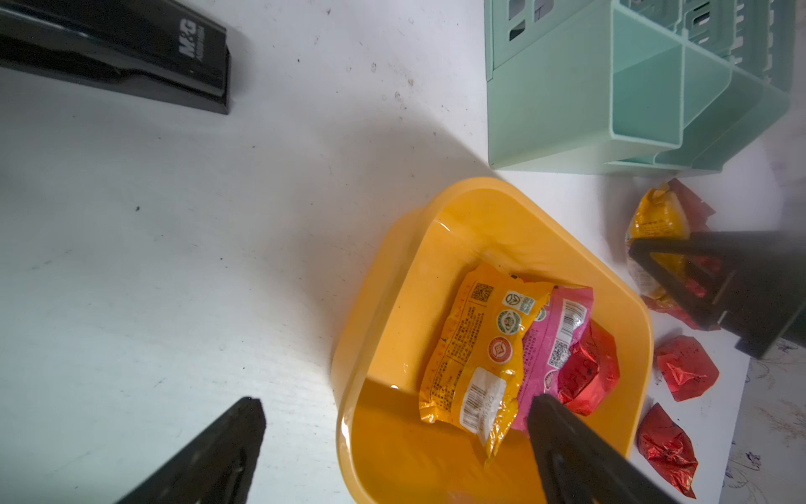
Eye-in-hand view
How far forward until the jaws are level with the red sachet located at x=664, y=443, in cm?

13.2

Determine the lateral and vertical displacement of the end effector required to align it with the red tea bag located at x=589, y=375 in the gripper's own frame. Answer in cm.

right by 14.3, down by 8.7

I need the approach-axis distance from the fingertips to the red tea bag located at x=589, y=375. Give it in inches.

3.4

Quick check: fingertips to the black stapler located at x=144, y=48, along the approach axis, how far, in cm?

6.3

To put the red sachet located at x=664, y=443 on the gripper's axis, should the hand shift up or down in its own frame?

down

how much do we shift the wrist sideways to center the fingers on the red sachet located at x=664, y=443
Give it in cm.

right by 30.8

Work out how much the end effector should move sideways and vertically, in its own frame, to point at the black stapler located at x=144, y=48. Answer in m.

left by 0.095, up by 0.103

